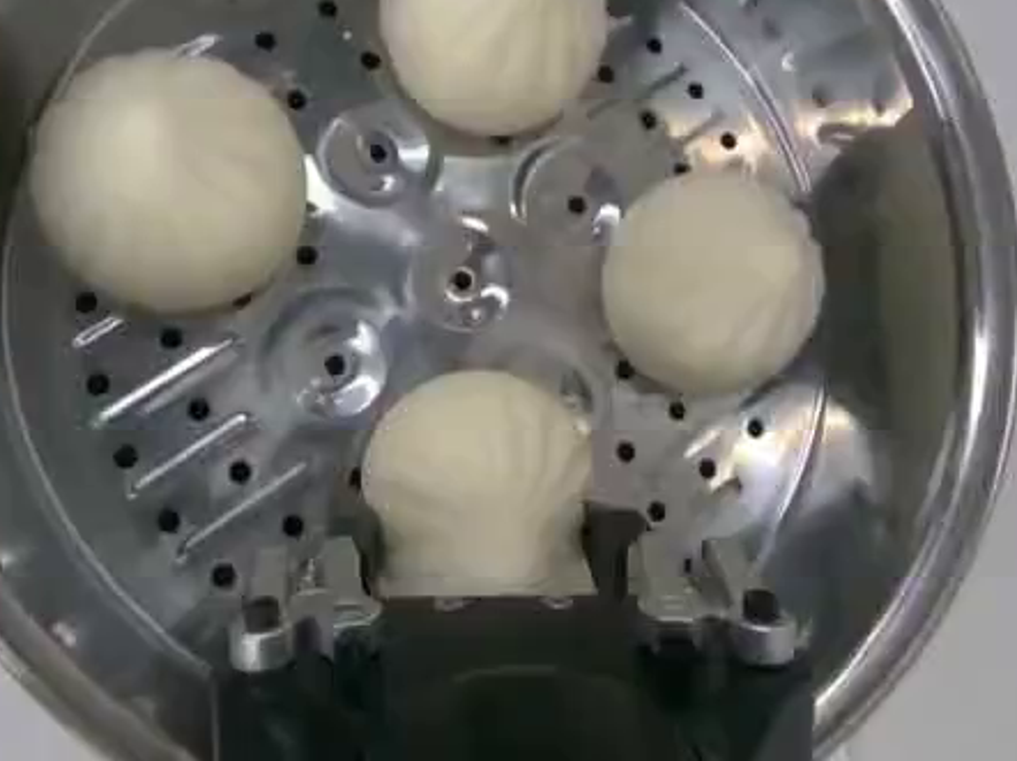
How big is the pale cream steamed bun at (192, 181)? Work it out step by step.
Real span ≈ 7.2 cm
Edges: (31, 181), (304, 181)
Apparent span = 304 - 31 = 273 px
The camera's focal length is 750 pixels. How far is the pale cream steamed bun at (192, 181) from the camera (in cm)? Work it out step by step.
Distance = focal length × real span / apparent span = 750 × 7.2 / 273 = 19.8 cm
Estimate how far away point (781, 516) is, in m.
0.253
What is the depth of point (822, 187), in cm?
25.4
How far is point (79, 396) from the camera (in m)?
0.220
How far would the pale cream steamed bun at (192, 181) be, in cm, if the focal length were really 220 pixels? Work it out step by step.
Distance = focal length × real span / apparent span = 220 × 7.2 / 273 = 5.8 cm
